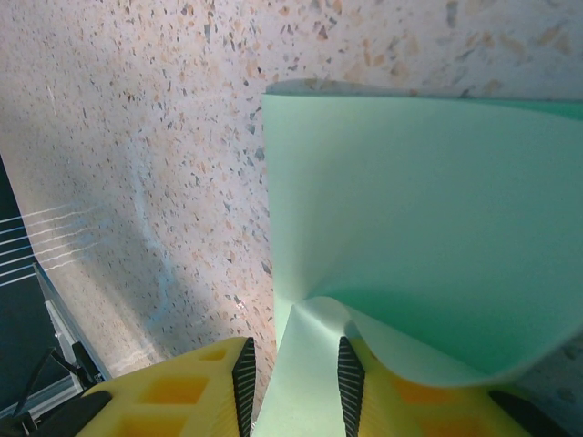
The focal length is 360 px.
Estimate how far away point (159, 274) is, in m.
0.18
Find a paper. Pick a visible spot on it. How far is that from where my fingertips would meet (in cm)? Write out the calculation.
Where the fingertips would meet: pixel (298, 354), depth ≈ 9.3 cm
Paper: pixel (428, 214), depth ≈ 6.6 cm
Forward = object depth - fingertip depth = 6.6 - 9.3 = -2.7 cm
Right of the fingertips ≈ 2.4 cm
Down from the fingertips ≈ -3.6 cm
Total distance = sqrt(forward^2 + right^2 + down^2) = sqrt((-2.7)^2 + 2.4^2 + (-3.6)^2) = 5.1 cm
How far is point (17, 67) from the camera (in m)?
0.26
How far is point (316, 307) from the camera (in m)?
0.10
